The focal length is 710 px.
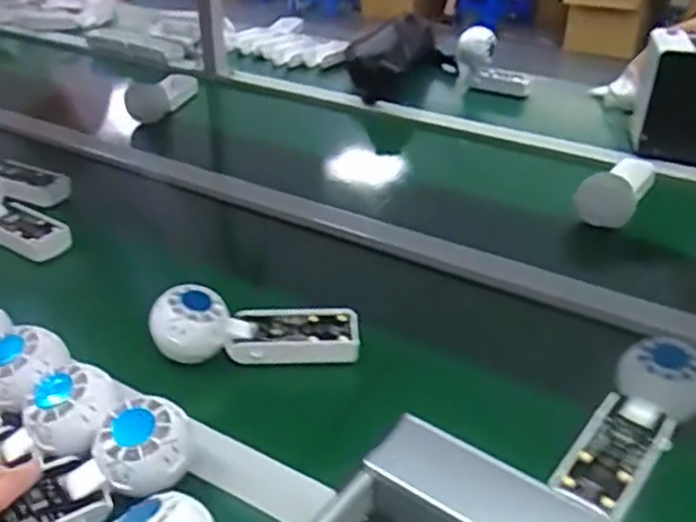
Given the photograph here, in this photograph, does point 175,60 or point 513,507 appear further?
point 175,60

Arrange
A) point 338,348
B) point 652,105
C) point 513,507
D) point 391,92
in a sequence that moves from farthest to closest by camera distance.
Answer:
point 391,92 > point 652,105 > point 338,348 > point 513,507

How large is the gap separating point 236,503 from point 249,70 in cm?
97.3

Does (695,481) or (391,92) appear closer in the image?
(695,481)

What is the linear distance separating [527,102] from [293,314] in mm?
739

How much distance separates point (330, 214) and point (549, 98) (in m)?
0.546

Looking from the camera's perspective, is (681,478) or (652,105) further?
(652,105)

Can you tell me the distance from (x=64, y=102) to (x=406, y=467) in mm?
1297

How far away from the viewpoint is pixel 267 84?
1.299 meters

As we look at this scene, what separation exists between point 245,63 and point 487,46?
438mm

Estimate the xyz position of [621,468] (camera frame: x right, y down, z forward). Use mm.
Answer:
(184, 140, 475)

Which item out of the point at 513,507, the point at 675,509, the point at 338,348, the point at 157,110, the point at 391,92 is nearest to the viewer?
the point at 513,507

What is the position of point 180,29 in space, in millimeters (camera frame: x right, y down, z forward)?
(-308, -424, 1298)

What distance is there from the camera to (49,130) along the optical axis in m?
1.040

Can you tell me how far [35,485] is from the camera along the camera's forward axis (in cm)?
43.2

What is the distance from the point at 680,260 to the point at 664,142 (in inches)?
6.35

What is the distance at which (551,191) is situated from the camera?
113.3 cm

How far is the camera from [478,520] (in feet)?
0.973

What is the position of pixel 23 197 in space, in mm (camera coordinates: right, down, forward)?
(-388, -76, 846)

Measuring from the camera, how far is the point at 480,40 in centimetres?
114.9

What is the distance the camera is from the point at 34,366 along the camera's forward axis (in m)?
0.516

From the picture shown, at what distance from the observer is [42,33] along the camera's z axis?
1.556 m

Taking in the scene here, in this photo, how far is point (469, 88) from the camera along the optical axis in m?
1.203
